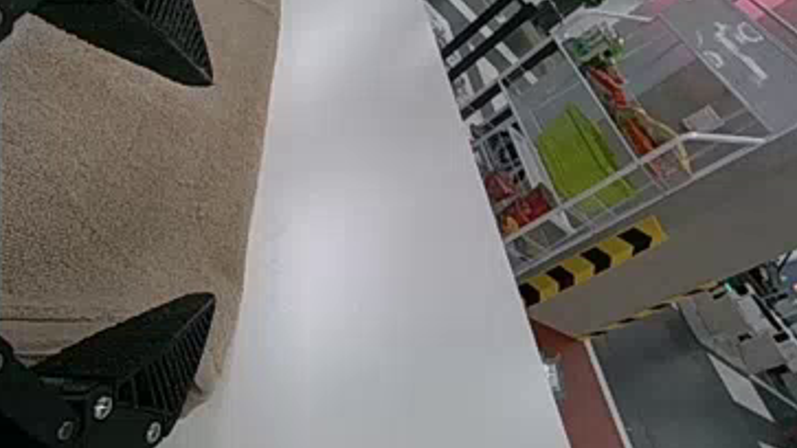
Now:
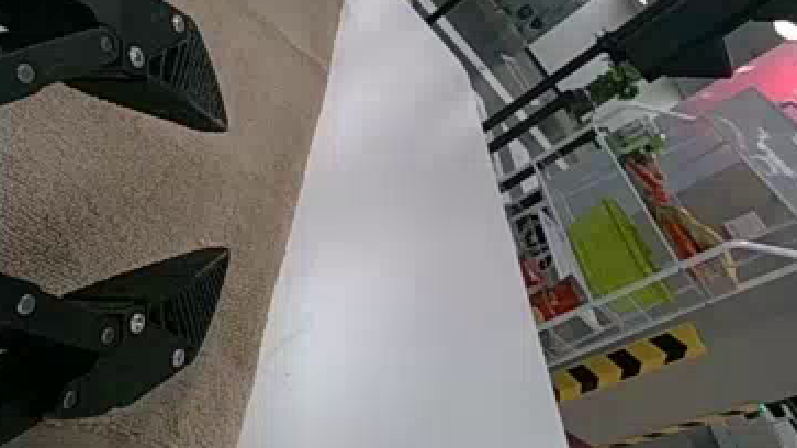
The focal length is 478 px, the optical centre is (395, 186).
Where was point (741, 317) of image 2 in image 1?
[698, 205]
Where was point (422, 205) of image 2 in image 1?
[384, 128]
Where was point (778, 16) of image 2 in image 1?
out of view
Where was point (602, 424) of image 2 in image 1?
[580, 316]
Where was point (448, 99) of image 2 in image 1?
[403, 26]
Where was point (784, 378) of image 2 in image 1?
[739, 255]
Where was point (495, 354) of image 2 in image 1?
[459, 249]
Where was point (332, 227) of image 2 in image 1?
[303, 153]
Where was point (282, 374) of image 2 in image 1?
[275, 270]
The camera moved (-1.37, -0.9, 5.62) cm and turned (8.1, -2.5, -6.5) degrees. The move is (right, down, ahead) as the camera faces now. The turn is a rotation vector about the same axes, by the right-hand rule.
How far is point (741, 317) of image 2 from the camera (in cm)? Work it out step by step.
Same point in image 1: (698, 205)
Lens distortion: small
With the camera's turn undone = (698, 205) rotated by (-8.1, 2.5, 6.5) degrees = (727, 312)
Disparity in x = 727 - 741 = -14 px
Pixels from centre = 727 - 395 = 332 px
Depth = (focal length * move right - pixels from centre * move ahead) / disparity = (478 * (-1.37) - 332 * 5.62) / (-14) = (-654.86 - 1865.84) / (-14) = -2520.7 / (-14) = 180.0 cm
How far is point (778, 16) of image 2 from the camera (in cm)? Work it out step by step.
Same point in image 1: out of view, so can't triangulate
Depth by eye ≈ 187.4 cm
